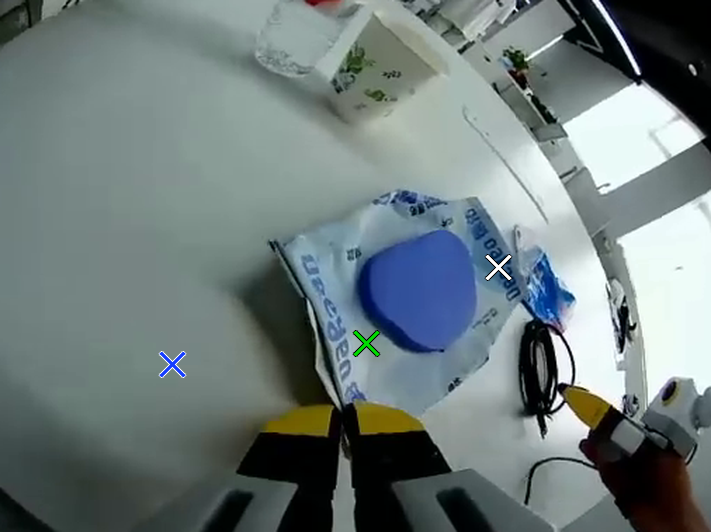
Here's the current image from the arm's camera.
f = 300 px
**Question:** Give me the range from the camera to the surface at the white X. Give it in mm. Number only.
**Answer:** 200

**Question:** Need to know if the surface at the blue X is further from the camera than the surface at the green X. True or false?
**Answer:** false

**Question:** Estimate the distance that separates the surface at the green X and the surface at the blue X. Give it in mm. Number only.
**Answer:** 89

